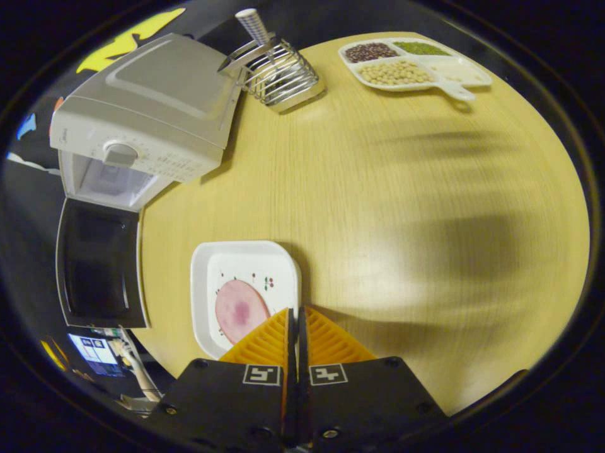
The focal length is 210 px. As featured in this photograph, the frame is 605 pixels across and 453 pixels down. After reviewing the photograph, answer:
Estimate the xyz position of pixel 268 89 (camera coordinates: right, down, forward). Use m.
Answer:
(-0.036, -0.181, 0.182)

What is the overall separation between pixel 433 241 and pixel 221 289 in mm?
197

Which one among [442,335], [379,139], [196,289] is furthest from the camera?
[196,289]

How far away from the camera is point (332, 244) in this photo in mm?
149

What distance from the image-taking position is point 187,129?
177 millimetres

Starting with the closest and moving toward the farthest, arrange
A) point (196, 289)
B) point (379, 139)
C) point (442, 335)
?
point (442, 335), point (379, 139), point (196, 289)

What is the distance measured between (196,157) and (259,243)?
0.137 meters

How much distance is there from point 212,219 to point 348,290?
19.0cm

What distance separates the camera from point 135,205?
14.92 inches

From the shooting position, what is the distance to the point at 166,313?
0.288m

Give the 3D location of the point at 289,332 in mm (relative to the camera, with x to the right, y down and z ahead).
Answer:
(-7, 72, 105)

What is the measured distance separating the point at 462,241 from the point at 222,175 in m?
0.269

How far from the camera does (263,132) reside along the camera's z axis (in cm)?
22.2

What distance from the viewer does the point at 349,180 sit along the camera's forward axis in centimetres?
15.2

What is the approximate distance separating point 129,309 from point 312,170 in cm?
53.0

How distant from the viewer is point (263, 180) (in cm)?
20.2

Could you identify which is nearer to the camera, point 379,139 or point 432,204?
point 432,204

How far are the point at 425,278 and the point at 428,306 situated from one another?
0.022 meters

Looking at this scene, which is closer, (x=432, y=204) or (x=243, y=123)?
(x=432, y=204)

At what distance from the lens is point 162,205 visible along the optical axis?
35.6 cm

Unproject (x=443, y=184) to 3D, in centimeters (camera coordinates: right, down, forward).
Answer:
(9.9, -3.4, 11.4)

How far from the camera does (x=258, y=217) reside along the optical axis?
0.194m

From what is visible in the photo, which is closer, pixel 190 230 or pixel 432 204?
pixel 432 204
